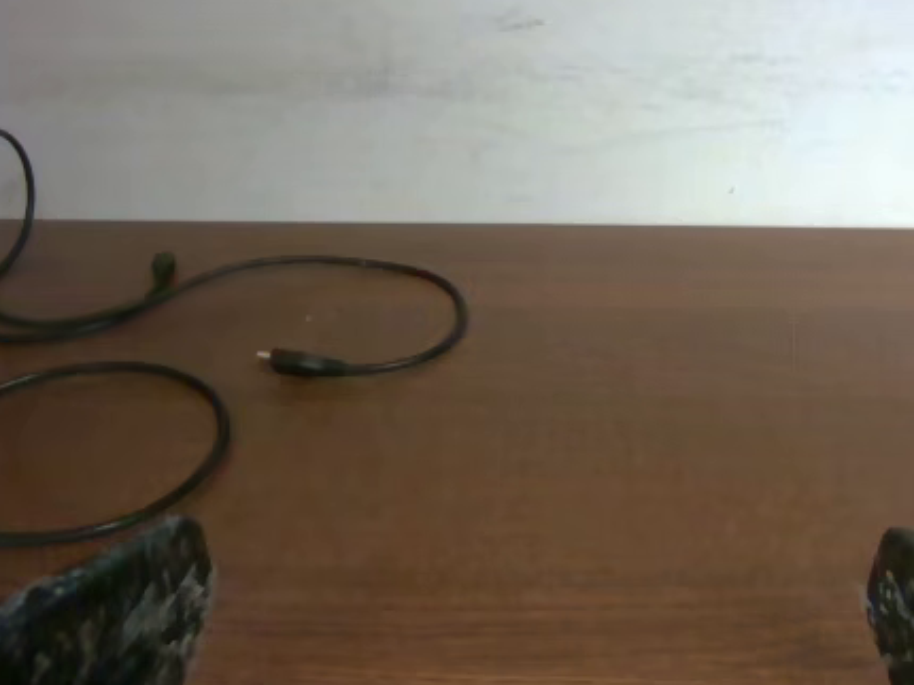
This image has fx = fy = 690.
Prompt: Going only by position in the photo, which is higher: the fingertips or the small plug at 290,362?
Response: The small plug at 290,362.

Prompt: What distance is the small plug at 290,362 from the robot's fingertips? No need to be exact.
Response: Approx. 36 cm.

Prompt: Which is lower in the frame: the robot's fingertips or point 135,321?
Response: The robot's fingertips.

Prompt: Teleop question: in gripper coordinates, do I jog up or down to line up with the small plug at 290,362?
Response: Down.

